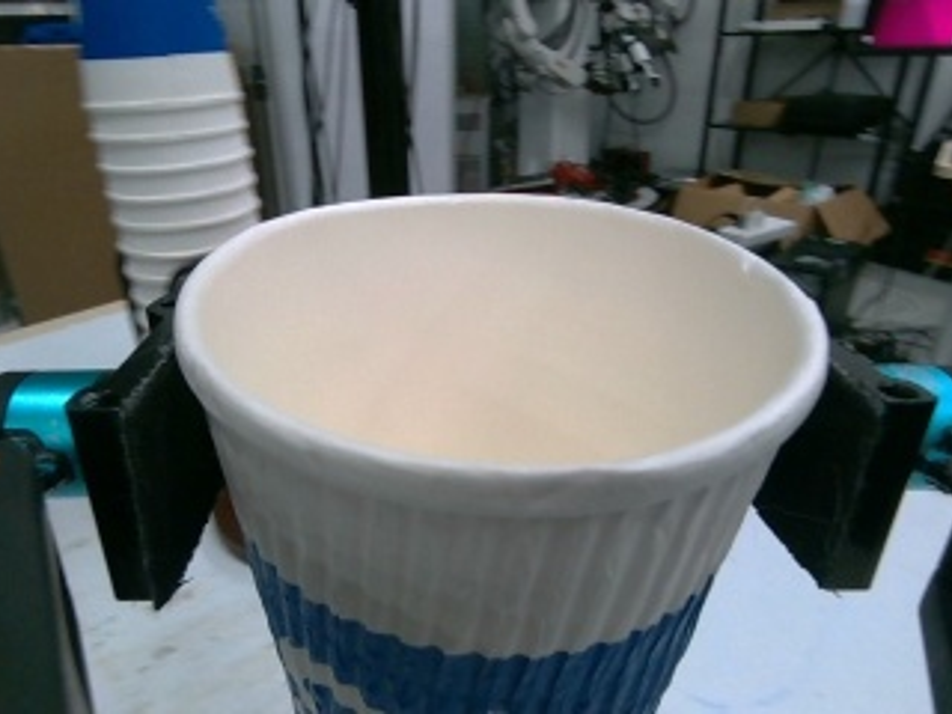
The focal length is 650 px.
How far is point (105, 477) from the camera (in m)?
0.075
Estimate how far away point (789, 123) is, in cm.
267.2
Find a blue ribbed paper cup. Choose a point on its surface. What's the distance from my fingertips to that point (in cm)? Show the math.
Where the fingertips would meet: pixel (468, 393), depth ≈ 11.2 cm
Blue ribbed paper cup: pixel (507, 376), depth ≈ 11.6 cm
Ahead = object depth - fingertip depth = 11.6 - 11.2 = 0.4 cm
Right of the fingertips ≈ 0.7 cm
Down from the fingertips ≈ -0.3 cm
Distance = sqrt(ahead^2 + right^2 + down^2) = sqrt(0.4^2 + 0.7^2 + (-0.3)^2) = 0.9 cm
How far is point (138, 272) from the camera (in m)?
0.352
